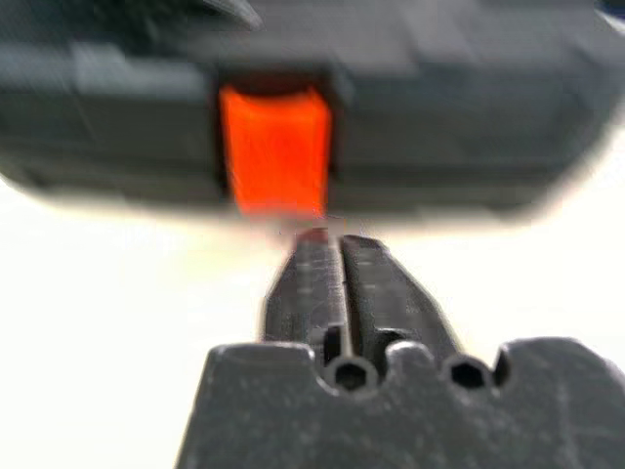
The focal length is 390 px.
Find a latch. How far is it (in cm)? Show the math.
Location: (273, 147)
Endpoints: (273, 212), (276, 96)
Apparent size = sqrt((276 - 273)**2 + (212 - 96)**2) = 116 px
True size ~ 3.5 cm
Depth = focal length * true size / apparent size = 390 * 3.5 / 116 = 11.8 cm
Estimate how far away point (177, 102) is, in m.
0.102
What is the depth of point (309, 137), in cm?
10.7
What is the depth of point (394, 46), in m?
0.108
